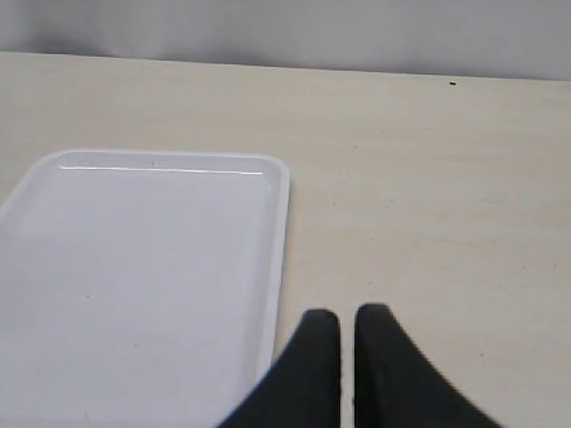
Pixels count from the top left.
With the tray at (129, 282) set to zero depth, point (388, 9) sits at 22.8 cm.
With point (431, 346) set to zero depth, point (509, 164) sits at 16.3 cm.
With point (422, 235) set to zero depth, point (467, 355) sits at -9.1 cm.
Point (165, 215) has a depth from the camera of 47.5 cm.
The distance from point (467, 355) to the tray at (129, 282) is 21.4 cm.
